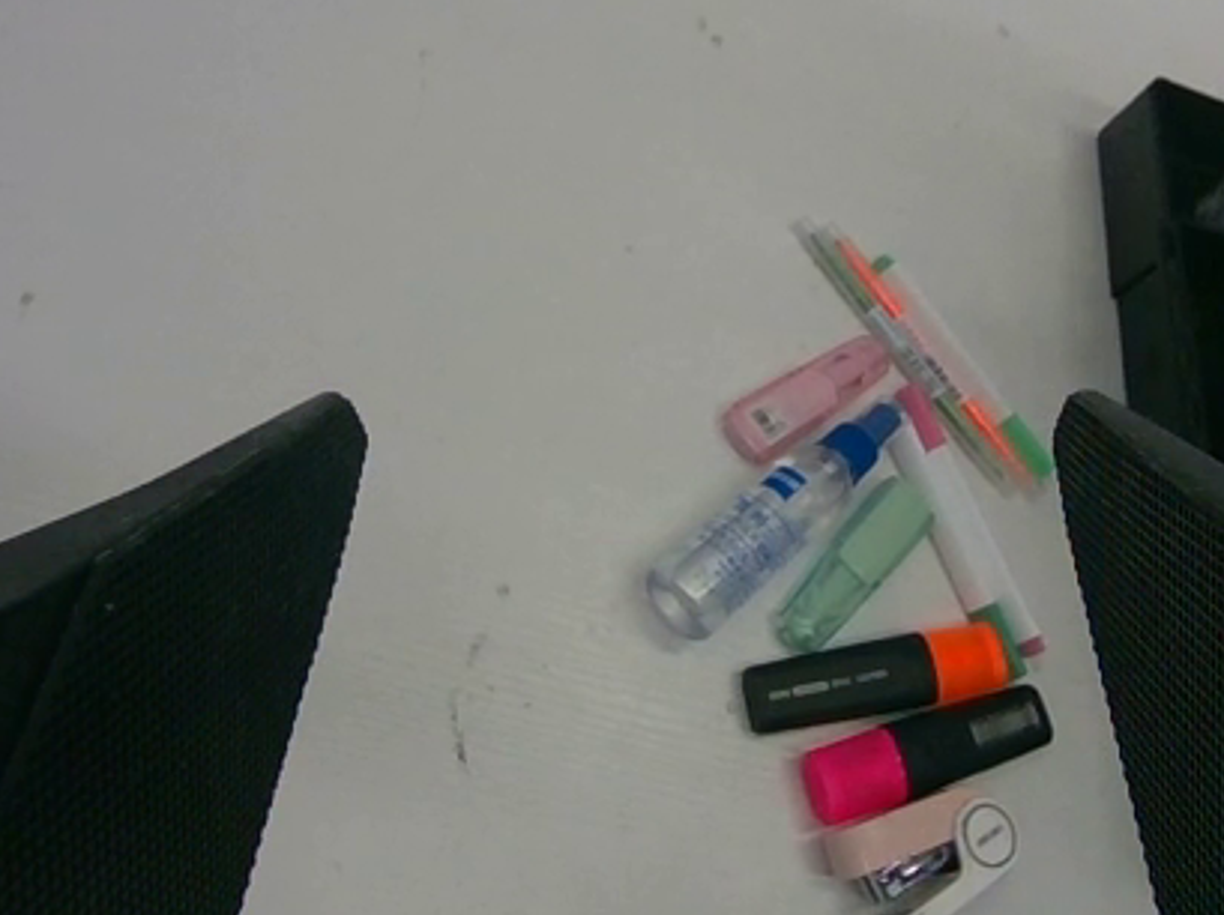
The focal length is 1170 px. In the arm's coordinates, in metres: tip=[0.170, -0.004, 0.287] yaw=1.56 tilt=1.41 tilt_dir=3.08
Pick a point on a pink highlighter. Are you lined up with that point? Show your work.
Pink highlighter: at (788, 408)
Where the gripper would land, going straight down: (423, 801)
Error right in the image ≈ 0.121 m
Error up in the image ≈ 0.152 m
Image right, in the arm's axes = (cos(yaw), sin(yaw)) = (cos(1.56), sin(1.56)) = (0.011, 1.000)
Image up, in the arm's axes = (-sin(yaw), cos(yaw)) = (-1.000, 0.011)
Move = error right × image right + error up × image up = 0.121 × (0.011, 1.000) + 0.152 × (-1.000, 0.011) = (-0.151, 0.123) m
Goal = tip + move = (0.170, -0.004) + (-0.151, 0.123) = (0.019, 0.119) m
Distance to move = √((-0.151)² + 0.123²) = 0.195 m
Lined up (within 0.02 m)? 0.195 ≥ 0.02, so no
